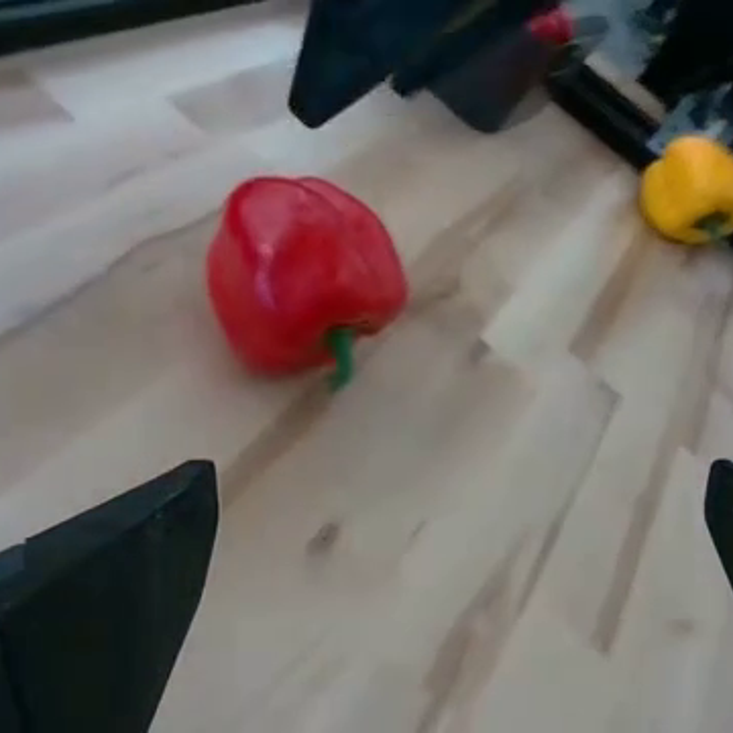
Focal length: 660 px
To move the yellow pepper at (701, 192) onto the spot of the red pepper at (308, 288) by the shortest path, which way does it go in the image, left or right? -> Left
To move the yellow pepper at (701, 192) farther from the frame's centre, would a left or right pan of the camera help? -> Left
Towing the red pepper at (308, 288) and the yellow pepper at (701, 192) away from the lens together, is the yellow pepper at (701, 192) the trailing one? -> No
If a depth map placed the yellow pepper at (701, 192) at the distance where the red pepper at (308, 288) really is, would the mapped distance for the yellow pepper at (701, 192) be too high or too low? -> Too low
